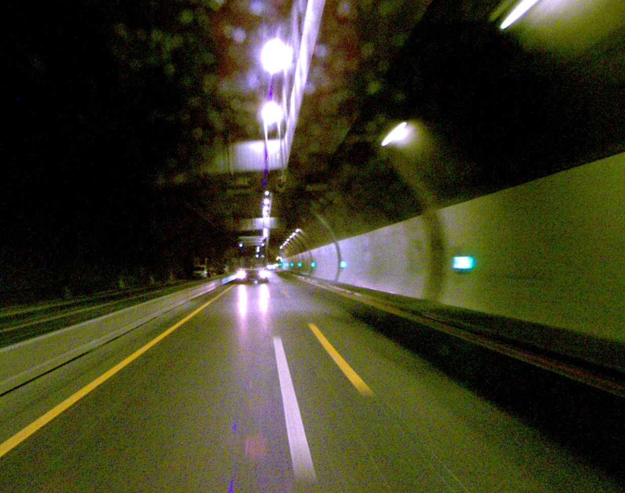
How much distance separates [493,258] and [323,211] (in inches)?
840

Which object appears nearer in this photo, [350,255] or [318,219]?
[350,255]

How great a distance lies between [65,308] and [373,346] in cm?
1559

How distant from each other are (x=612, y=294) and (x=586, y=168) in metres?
2.18

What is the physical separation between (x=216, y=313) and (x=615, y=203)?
11264 millimetres

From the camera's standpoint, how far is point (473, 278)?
13.5m

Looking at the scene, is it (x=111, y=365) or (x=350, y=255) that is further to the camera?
(x=350, y=255)

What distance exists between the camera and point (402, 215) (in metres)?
18.9

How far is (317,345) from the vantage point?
30.2 ft

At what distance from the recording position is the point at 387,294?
804 inches

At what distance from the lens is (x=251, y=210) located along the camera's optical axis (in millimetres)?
55961

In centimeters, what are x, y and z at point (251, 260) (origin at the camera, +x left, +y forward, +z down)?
(540, 3899, 121)

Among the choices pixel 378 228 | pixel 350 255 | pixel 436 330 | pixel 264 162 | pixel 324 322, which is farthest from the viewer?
pixel 350 255

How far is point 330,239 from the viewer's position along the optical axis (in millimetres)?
39129

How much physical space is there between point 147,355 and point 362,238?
1979 centimetres

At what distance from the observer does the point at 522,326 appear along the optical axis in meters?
10.3

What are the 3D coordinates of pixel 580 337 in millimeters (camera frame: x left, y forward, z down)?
(-4670, 8785, 1637)

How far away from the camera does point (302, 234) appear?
179 feet

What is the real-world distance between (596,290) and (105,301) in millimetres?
20602

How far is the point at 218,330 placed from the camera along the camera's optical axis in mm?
11596

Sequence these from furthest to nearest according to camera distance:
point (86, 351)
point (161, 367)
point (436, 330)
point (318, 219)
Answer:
1. point (318, 219)
2. point (436, 330)
3. point (86, 351)
4. point (161, 367)

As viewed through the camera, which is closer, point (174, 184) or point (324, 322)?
point (324, 322)

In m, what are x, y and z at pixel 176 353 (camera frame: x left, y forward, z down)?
(2.64, 8.53, 2.05)
